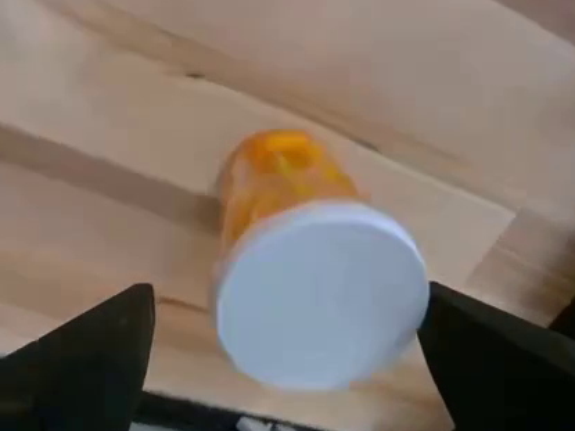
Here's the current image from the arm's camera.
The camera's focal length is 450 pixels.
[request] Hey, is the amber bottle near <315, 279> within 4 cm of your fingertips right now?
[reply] yes
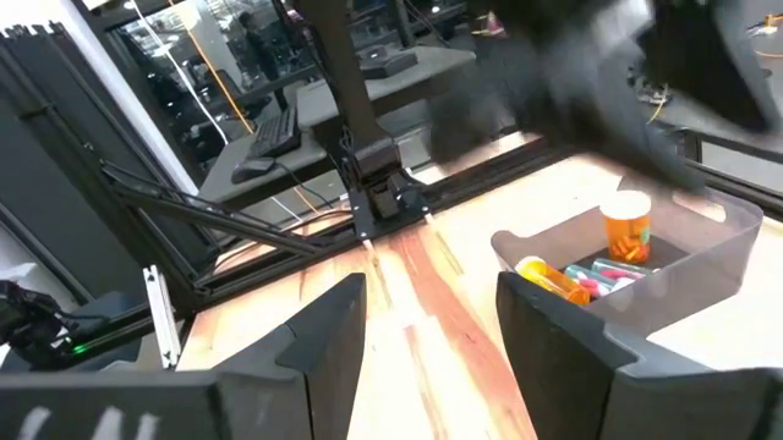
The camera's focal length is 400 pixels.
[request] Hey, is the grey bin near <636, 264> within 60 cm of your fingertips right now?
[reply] yes
